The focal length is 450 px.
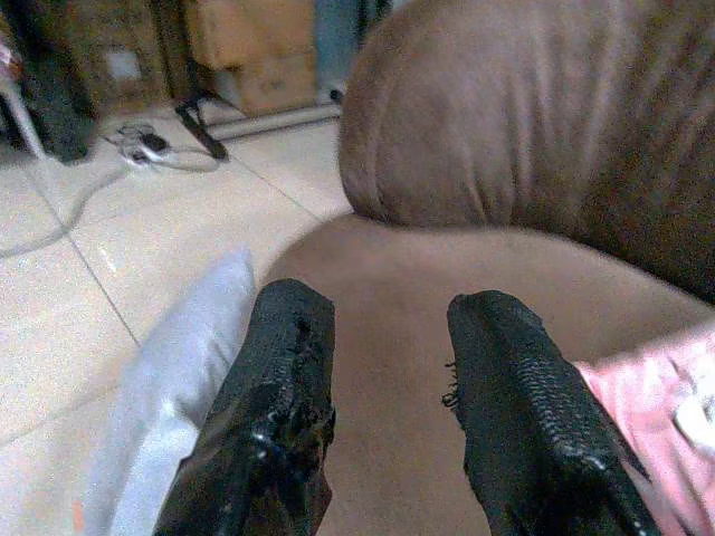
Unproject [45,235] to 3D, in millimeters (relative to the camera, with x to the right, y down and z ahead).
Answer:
(-795, -72, 1147)

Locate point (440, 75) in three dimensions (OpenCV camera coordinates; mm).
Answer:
(90, -209, 506)

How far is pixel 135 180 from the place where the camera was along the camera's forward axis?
1.36 meters

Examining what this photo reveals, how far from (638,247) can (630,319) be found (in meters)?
0.13

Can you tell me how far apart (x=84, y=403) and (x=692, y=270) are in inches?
36.85

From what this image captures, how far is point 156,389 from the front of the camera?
451 millimetres

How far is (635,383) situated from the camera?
326 mm

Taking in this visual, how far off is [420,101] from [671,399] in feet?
1.21

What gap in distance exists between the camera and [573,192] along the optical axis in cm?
57.0

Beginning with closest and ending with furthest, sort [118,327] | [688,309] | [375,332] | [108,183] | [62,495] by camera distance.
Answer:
[375,332], [688,309], [62,495], [118,327], [108,183]

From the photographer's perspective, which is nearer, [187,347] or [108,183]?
[187,347]

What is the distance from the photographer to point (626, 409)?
32.0cm

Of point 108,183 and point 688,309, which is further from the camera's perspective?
point 108,183

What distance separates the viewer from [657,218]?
0.53m

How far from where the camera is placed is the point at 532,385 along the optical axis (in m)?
0.07

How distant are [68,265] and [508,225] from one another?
992 millimetres

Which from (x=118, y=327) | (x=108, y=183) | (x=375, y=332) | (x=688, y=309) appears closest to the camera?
(x=375, y=332)

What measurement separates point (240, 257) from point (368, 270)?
0.635 ft

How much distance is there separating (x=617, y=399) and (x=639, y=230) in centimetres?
29.5

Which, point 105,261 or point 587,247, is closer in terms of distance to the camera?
point 587,247

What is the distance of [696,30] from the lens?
47.7 cm

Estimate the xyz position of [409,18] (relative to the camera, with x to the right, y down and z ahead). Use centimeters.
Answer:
(5.6, -27.7, 51.4)

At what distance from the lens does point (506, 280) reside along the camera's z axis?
49.6cm
